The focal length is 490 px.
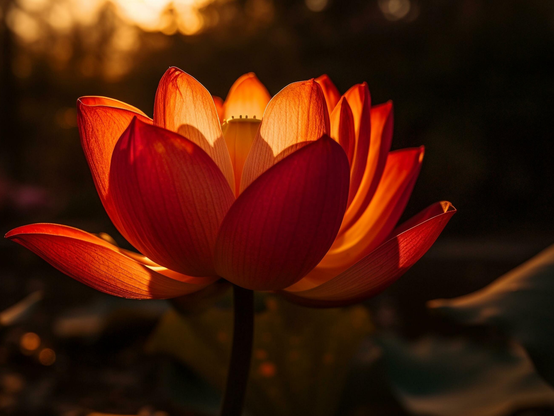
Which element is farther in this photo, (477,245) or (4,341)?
(477,245)

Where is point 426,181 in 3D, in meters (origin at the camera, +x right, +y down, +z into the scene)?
(0.49, -0.09, 1.62)

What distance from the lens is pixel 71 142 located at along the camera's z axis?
267 cm

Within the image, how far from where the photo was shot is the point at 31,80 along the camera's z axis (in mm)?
3697

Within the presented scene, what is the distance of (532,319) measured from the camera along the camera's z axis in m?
0.35

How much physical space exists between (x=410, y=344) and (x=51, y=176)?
282 cm

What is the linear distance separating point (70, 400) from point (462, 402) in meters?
0.45

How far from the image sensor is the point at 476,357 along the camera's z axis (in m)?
0.60

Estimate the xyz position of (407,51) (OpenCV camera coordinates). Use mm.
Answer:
(442, -530, 1692)

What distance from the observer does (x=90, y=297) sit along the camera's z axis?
0.92m

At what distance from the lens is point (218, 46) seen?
6.09 feet

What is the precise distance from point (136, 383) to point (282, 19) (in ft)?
5.32

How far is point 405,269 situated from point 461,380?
41cm

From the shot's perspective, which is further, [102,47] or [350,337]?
[102,47]

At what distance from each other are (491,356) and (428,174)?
110cm

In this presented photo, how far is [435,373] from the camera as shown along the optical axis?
0.61 metres

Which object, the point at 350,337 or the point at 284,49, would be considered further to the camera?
the point at 284,49

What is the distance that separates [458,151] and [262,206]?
4.87 ft

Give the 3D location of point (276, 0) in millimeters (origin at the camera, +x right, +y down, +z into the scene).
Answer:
(-5, -857, 2028)

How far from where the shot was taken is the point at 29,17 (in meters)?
3.12

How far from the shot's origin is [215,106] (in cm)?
32

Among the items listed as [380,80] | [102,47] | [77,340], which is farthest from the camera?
[102,47]

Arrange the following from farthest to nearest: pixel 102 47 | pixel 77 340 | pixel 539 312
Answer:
pixel 102 47, pixel 77 340, pixel 539 312
